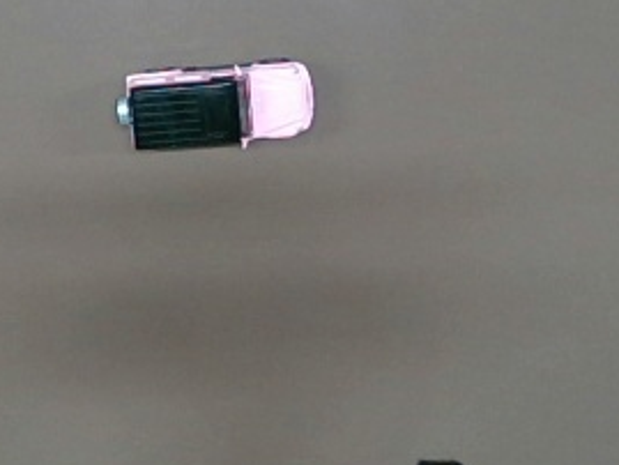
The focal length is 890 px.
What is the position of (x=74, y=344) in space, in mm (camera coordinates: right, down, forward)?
(-176, 83, 666)

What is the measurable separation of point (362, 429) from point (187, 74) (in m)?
0.30

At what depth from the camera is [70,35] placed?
600mm

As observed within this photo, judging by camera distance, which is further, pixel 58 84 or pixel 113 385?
pixel 113 385

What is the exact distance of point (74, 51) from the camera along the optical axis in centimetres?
60.3

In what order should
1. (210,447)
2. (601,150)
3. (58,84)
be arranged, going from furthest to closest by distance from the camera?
(210,447) > (601,150) > (58,84)

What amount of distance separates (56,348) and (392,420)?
0.850 ft

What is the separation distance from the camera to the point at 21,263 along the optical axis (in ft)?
2.11

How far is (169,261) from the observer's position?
0.65m

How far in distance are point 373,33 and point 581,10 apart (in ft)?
0.47

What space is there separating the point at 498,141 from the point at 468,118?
2.7cm

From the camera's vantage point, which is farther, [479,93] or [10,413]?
[10,413]

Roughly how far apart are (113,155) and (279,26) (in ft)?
0.49

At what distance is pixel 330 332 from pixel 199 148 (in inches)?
7.09

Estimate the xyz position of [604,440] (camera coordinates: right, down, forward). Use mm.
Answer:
(220, 155, 720)

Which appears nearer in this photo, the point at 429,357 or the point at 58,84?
the point at 58,84

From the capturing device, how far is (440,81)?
0.63 meters

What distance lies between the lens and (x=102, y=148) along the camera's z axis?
625mm

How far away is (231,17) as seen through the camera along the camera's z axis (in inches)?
23.85

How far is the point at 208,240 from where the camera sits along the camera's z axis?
0.65 m

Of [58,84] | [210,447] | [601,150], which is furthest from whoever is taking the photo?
[210,447]

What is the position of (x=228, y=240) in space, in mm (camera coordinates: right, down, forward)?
(-59, 5, 652)

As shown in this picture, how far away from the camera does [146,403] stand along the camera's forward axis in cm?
68.4
